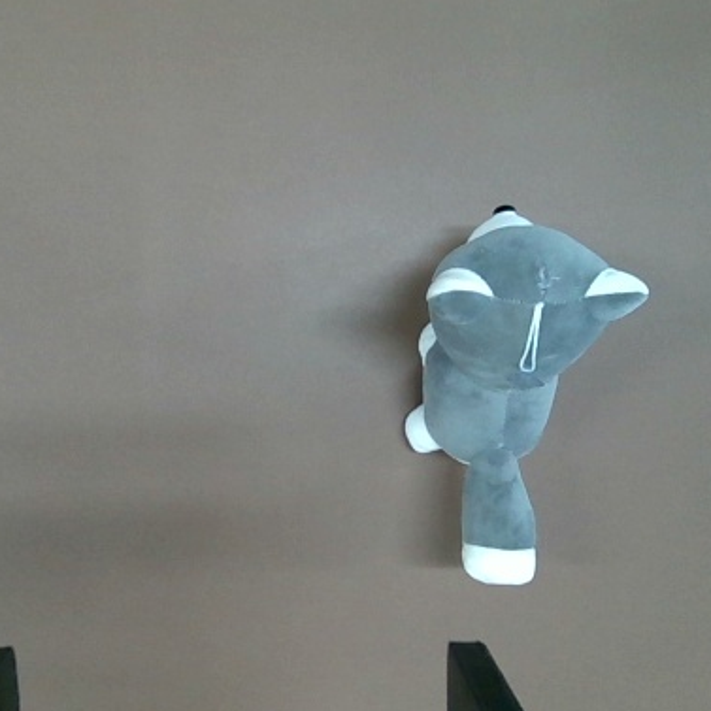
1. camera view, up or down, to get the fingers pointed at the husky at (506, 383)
up
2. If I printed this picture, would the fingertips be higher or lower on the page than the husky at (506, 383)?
lower
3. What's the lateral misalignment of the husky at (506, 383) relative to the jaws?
right: 169 mm
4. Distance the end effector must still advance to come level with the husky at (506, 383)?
342 mm
